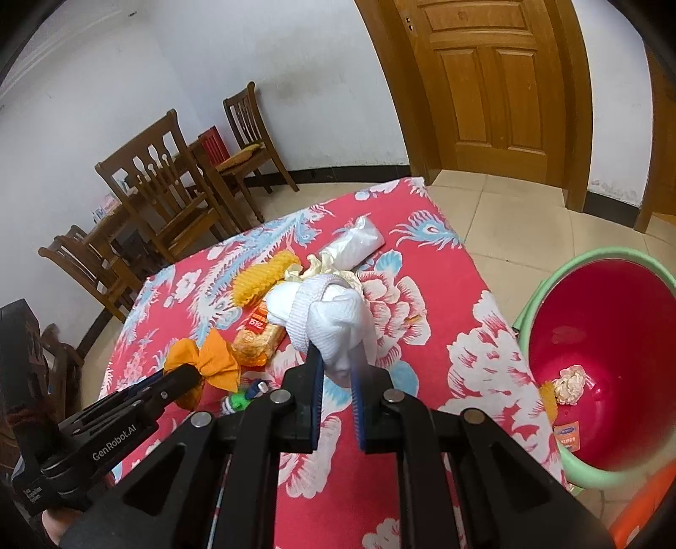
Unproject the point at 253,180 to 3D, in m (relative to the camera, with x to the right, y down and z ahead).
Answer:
(-0.755, -0.908, 2.171)

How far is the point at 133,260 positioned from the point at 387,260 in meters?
1.532

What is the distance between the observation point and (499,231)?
3.096 feet

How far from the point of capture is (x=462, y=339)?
175 mm

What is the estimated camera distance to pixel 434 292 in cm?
21.4

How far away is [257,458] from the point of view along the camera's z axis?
52 mm

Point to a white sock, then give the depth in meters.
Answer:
[333, 321], 0.112 meters

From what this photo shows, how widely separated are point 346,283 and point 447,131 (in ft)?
4.913

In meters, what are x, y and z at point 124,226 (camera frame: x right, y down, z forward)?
(-0.995, -0.248, 0.896)

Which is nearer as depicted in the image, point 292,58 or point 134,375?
point 134,375

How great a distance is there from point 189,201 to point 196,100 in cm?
162.9

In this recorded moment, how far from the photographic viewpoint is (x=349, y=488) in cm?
12.8

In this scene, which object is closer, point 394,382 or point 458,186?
point 394,382

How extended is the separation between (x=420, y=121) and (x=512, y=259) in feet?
2.796

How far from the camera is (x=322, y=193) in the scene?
1.720m

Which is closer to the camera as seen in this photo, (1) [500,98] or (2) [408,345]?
(2) [408,345]

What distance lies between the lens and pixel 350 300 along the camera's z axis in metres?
0.117

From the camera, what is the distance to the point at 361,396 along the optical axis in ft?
0.268
